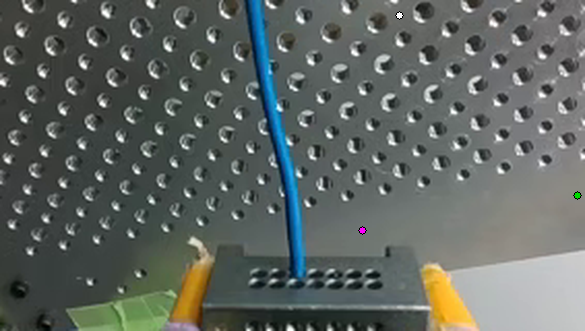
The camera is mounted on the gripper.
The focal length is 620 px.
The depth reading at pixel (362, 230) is 0.341 metres.
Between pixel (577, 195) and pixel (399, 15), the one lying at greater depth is pixel (577, 195).
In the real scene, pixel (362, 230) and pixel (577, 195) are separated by 0.114 metres, point to point.
